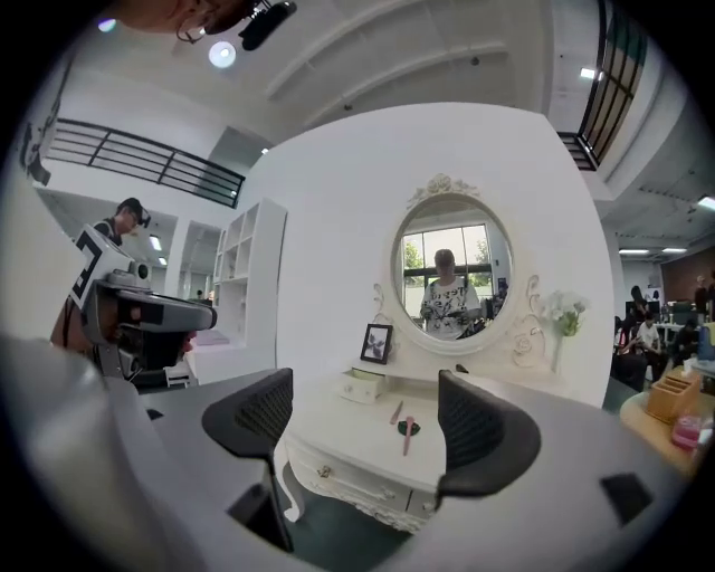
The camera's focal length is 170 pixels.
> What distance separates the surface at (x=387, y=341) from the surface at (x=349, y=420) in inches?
12.9 in
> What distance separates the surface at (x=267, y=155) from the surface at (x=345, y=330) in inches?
121.6 in
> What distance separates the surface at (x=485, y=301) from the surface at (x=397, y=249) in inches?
16.6 in
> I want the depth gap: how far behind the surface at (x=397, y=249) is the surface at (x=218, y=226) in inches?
64.4 in
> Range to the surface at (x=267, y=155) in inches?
85.7 in
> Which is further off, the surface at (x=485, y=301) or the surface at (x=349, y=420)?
the surface at (x=485, y=301)
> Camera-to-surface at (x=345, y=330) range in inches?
34.6 in
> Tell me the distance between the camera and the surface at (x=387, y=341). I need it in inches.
25.7 in
